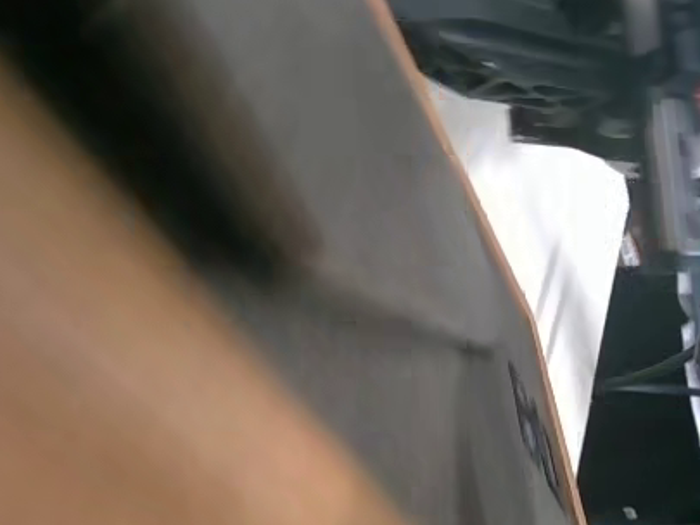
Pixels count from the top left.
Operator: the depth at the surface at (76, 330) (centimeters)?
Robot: 4.8cm.
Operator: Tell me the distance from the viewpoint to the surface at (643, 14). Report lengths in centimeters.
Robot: 15.0cm.
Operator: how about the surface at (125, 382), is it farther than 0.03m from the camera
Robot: Yes.
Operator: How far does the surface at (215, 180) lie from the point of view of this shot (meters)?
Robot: 0.064m.
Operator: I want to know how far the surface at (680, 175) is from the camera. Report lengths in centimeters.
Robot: 14.7cm.
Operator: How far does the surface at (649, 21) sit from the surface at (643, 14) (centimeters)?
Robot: 0.2cm.
